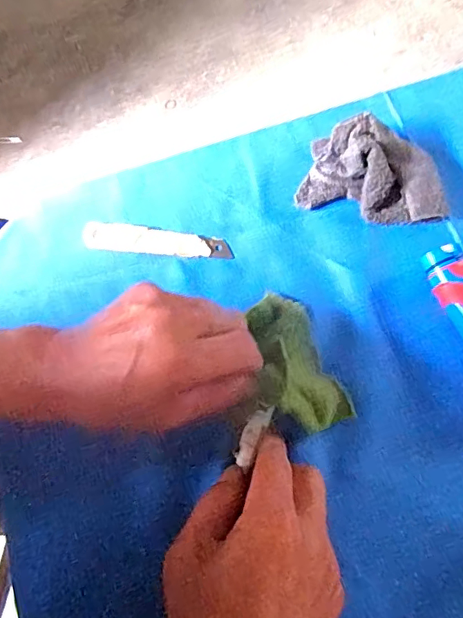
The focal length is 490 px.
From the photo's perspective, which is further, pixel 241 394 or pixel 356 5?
pixel 356 5

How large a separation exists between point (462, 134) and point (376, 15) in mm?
1188

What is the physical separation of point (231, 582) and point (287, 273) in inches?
8.82

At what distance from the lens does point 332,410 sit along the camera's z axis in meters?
0.330

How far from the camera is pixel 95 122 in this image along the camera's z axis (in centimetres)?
127.0

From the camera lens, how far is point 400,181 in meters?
0.400

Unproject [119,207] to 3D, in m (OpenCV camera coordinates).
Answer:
(-0.093, -0.084, 0.407)

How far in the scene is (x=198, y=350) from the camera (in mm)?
276

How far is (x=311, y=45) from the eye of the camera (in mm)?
1322

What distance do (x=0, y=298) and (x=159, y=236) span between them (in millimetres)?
131

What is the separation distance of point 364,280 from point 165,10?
1.438 metres

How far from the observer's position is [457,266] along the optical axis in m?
0.355

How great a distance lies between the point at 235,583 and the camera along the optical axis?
0.234 metres

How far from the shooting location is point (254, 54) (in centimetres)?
132.4

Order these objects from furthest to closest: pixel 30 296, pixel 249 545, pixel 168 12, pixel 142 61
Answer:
pixel 168 12
pixel 142 61
pixel 30 296
pixel 249 545

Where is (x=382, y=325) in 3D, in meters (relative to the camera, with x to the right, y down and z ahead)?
(0.112, 0.012, 0.366)

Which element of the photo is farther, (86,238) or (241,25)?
(241,25)

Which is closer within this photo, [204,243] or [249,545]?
[249,545]

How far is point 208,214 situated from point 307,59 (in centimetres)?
110.4

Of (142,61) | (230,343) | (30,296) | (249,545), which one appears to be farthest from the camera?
(142,61)

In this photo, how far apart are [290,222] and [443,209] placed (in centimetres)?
12.2

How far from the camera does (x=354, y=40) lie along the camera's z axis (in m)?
1.354

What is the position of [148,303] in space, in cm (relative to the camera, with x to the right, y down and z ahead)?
(-4.9, -0.3, 28.9)
